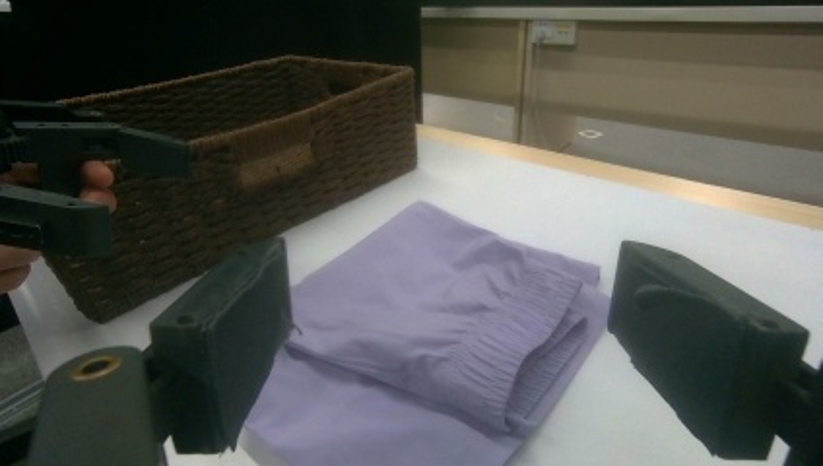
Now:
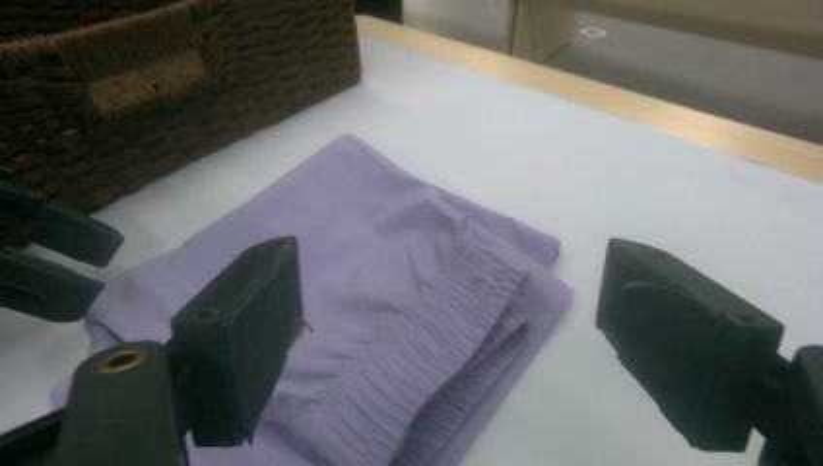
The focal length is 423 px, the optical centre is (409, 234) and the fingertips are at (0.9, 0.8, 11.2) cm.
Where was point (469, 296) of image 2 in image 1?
[540, 299]
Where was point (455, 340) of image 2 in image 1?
[536, 326]
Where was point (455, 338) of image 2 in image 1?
[535, 325]
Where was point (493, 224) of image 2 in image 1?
[546, 258]
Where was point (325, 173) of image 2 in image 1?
[406, 228]
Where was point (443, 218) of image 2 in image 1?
[510, 250]
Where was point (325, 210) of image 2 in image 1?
[412, 253]
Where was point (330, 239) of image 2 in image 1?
[422, 271]
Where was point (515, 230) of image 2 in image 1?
[563, 261]
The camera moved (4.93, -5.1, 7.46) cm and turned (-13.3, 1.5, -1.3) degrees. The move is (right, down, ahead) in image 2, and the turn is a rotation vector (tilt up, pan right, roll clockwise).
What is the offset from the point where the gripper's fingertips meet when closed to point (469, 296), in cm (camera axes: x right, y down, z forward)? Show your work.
In image 1: (540, 299)
Lens distortion: small
With the camera's turn undone = (540, 299) rotated by (13.3, -1.5, 1.3) degrees = (526, 203)
Disparity in y = 203 - 296 = -93 px
Pixels from centre = 203 - 234 = -31 px
Depth = (focal length · move down - pixels from centre · move ahead) / disparity = (423 · (-5.1) - (-31) · 7.46) / (-93) = (-2157.3 - (-231.26)) / (-93) = -1926.04 / (-93) = 20.7 cm
Right of the camera = (x - centre x) · depth / focal length = (469 - 409) · 20.7 / 423 = 2.9 cm
Down from the camera = (y - centre y) · depth / focal length = (296 - 234) · 20.7 / 423 = 3.0 cm
Offset = (right, down, depth) - fingertips = (2.9, 3.0, 20.7) - (0.9, 0.8, 11.2) = (2.0, 2.2, 9.5) cm
If I closed now, would that point be between the fingertips? no
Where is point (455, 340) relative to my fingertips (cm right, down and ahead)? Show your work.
In image 1: (536, 326)
Lens distortion: small
With the camera's turn undone = (536, 326) rotated by (13.3, -1.5, 1.3) degrees = (520, 229)
Disparity in y = 229 - 340 = -111 px
Pixels from centre = 229 - 234 = -5 px
Depth = (focal length · move down - pixels from centre · move ahead) / disparity = (423 · (-5.1) - (-5) · 7.46) / (-111) = (-2157.3 - (-37.3)) / (-111) = -2120 / (-111) = 19.1 cm
Right of the camera = (x - centre x) · depth / focal length = (455 - 409) · 19.1 / 423 = 2.1 cm
Down from the camera = (y - centre y) · depth / focal length = (340 - 234) · 19.1 / 423 = 4.8 cm
Offset = (right, down, depth) - fingertips = (2.1, 4.8, 19.1) - (0.9, 0.8, 11.2) = (1.2, 4.0, 7.9) cm
If I closed now, would that point be between the fingertips? no
